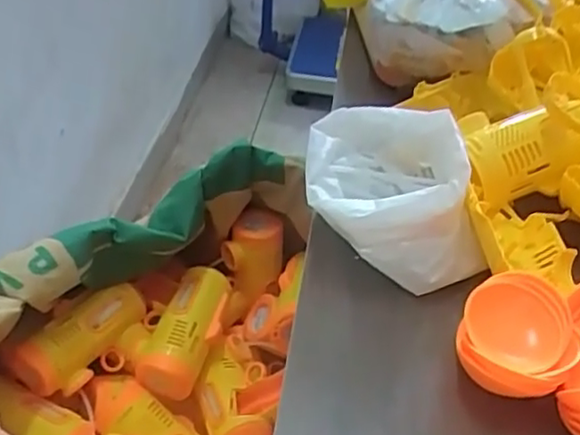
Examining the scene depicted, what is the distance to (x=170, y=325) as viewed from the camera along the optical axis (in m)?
0.649

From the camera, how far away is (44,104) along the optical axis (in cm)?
103.0

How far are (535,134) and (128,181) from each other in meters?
1.049

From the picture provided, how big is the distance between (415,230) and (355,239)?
1.46 inches

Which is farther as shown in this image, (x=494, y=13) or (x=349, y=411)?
(x=494, y=13)

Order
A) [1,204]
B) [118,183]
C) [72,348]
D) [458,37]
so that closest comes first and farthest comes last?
[458,37] → [72,348] → [1,204] → [118,183]

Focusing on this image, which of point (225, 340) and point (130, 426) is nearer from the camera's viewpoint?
point (130, 426)

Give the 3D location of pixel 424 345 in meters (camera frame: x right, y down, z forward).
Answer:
(0.081, 0.077, 0.392)

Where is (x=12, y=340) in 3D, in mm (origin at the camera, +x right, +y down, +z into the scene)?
(-263, 117, 619)

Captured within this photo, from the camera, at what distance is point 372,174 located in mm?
454

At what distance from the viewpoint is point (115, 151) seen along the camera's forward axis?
4.230ft

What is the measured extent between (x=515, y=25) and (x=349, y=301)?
0.971 ft

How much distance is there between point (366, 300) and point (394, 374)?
0.175 ft

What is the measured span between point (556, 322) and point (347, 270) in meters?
0.131

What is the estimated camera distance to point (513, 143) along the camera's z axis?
456mm

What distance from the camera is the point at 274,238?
2.338 ft

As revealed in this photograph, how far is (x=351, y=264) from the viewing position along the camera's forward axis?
0.430 meters

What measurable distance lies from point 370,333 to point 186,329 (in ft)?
0.977

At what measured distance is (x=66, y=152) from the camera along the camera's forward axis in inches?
46.29

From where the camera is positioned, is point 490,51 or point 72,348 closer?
point 490,51

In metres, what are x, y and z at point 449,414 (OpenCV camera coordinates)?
(0.088, 0.109, 0.360)

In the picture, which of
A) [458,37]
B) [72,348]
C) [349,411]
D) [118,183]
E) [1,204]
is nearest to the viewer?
[349,411]

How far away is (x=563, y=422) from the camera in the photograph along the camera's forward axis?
345 millimetres
